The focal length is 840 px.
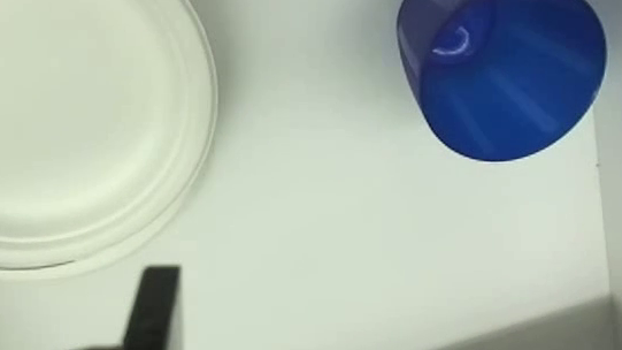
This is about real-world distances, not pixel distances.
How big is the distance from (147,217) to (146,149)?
1.28 inches

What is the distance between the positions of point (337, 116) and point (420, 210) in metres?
0.07

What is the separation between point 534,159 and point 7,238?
0.911ft

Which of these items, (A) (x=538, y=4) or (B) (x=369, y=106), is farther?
(B) (x=369, y=106)

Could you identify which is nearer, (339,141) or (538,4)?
(538,4)

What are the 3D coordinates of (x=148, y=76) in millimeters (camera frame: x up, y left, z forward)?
(45, 75, 382)

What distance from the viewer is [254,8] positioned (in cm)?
40.0

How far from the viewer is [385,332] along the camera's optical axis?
0.50m

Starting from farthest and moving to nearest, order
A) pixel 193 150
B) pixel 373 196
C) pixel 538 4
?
pixel 373 196, pixel 193 150, pixel 538 4

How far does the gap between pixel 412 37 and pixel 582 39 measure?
0.07 meters

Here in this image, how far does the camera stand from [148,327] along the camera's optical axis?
130 mm

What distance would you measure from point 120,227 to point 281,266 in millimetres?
104

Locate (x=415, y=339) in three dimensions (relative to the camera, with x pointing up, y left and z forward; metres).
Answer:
(-0.097, -0.061, 0.504)

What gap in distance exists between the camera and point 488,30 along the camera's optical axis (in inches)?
13.45

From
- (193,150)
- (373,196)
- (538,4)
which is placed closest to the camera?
(538,4)

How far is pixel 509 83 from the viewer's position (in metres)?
0.34

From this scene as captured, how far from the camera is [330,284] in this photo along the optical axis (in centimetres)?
47.7

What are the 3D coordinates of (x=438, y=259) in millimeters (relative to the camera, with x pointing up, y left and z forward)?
(-48, -71, 484)

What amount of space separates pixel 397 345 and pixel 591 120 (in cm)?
16.7

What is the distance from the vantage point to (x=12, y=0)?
1.175 ft

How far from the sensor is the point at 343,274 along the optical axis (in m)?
0.47

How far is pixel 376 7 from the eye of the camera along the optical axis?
0.41 m
